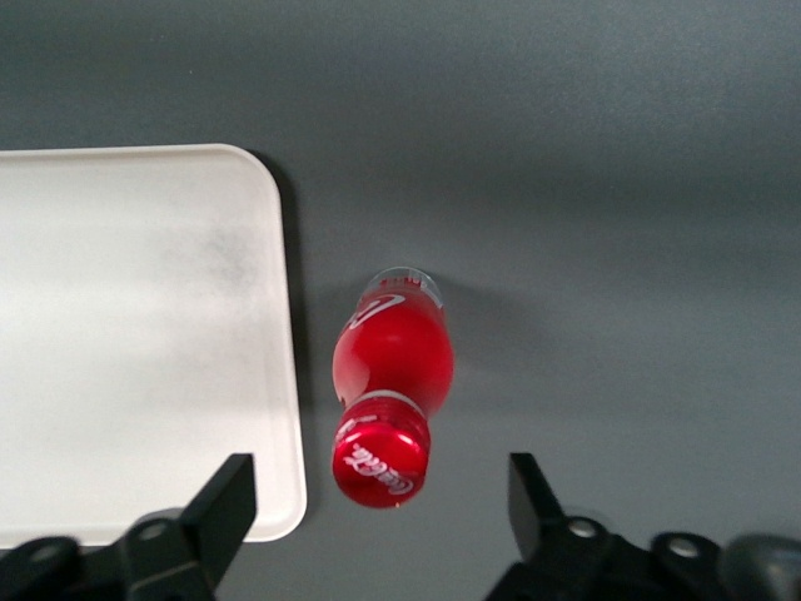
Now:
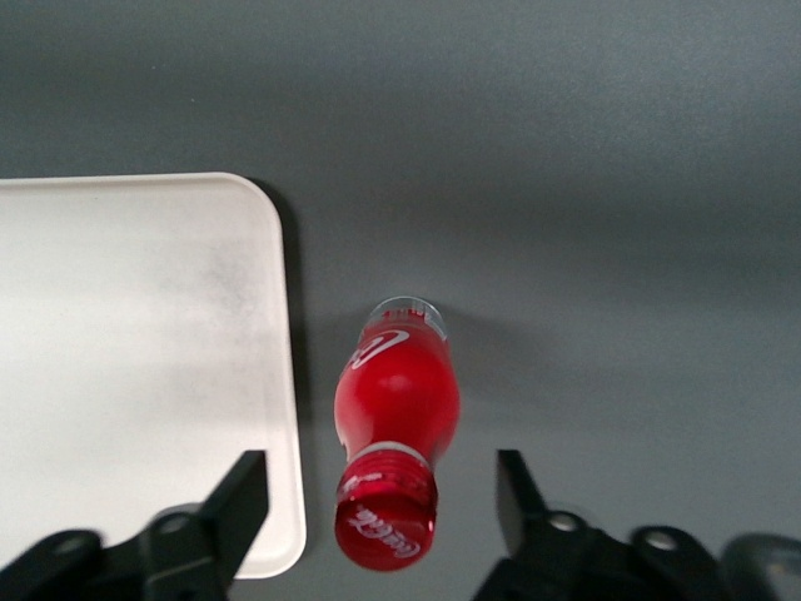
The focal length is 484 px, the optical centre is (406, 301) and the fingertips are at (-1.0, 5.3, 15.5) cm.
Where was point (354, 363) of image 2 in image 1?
[352, 324]
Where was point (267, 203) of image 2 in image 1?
[265, 174]
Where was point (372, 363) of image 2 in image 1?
[368, 323]
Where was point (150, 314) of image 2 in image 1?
[151, 286]
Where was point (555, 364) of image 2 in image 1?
[550, 336]
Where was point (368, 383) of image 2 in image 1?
[365, 341]
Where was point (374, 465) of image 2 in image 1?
[369, 409]
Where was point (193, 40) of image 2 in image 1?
[190, 11]
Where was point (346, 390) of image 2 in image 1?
[343, 348]
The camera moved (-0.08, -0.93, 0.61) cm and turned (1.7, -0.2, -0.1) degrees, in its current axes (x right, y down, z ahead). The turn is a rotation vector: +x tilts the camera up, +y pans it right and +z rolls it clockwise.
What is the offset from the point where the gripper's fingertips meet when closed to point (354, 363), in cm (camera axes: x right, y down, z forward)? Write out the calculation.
In image 1: (352, 324)
Lens distortion: small
With the camera's turn undone = (352, 324) rotated by (-1.7, 0.2, 0.1) degrees = (354, 338)
Disparity in y = 338 − 363 = -25 px
Pixels from centre = 338 − 301 = 37 px
Depth = (focal length × move down − pixels from centre × move ahead) / disparity = (484 × (-0.93) − 37 × 0.61) / (-25) = (-450.12 − 22.57) / (-25) = -472.69 / (-25) = 18.9 cm
Right of the camera = (x − centre x) × depth / focal length = (354 − 406) × 18.9 / 484 = -2.0 cm
Down from the camera = (y − centre y) × depth / focal length = (363 − 301) × 18.9 / 484 = 2.4 cm
From the fingertips = (right, down, depth) − fingertips = (-2.0, 2.4, 18.9) − (-1.0, 5.3, 15.5) = (-1.0, -2.9, 3.4) cm
Between the fingers? no
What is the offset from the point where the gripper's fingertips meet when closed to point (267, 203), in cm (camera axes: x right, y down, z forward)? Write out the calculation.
In image 1: (265, 174)
Lens distortion: small
With the camera's turn undone = (265, 174) rotated by (-1.7, 0.2, 0.1) degrees = (268, 189)
Disparity in y = 189 − 203 = -14 px
Pixels from centre = 189 − 301 = -112 px
Depth = (focal length × move down − pixels from centre × move ahead) / disparity = (484 × (-0.93) − (-112) × 0.61) / (-14) = (-450.12 − (-68.32)) / (-14) = -381.8 / (-14) = 27.3 cm
Right of the camera = (x − centre x) × depth / focal length = (267 − 406) × 27.3 / 484 = -7.8 cm
Down from the camera = (y − centre y) × depth / focal length = (203 − 301) × 27.3 / 484 = -5.5 cm
From the fingertips = (right, down, depth) − fingertips = (-7.8, -5.5, 27.3) − (-1.0, 5.3, 15.5) = (-6.8, -10.8, 11.8) cm
Between the fingers? no
